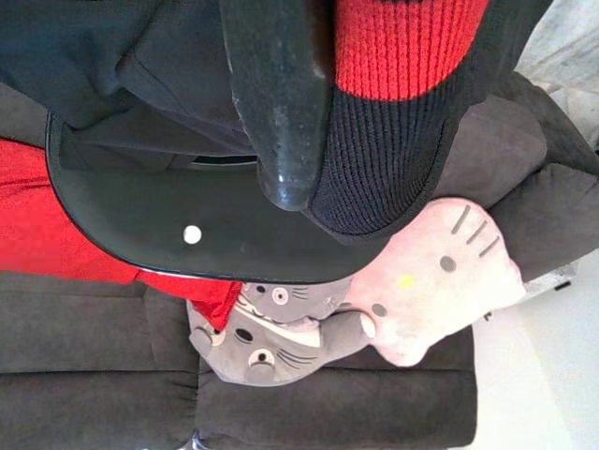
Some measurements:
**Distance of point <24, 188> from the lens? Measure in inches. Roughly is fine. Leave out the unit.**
24

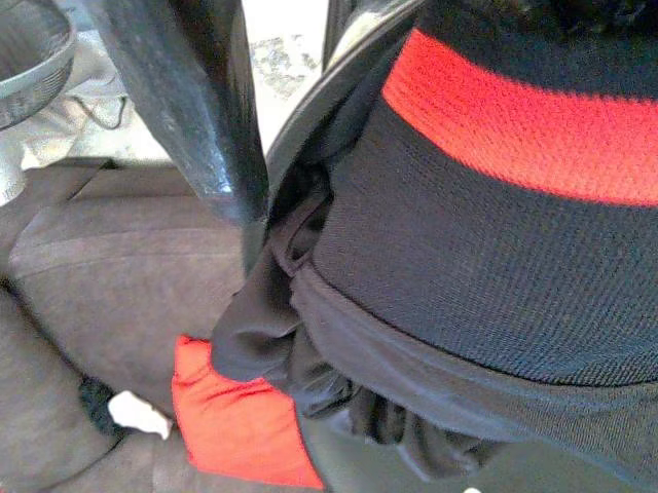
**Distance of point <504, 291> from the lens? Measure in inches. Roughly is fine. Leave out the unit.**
3

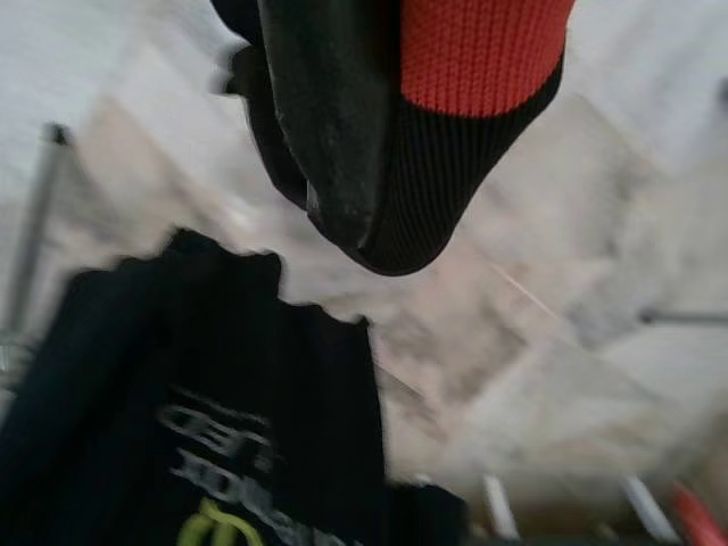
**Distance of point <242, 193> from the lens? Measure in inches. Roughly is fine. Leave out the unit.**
31

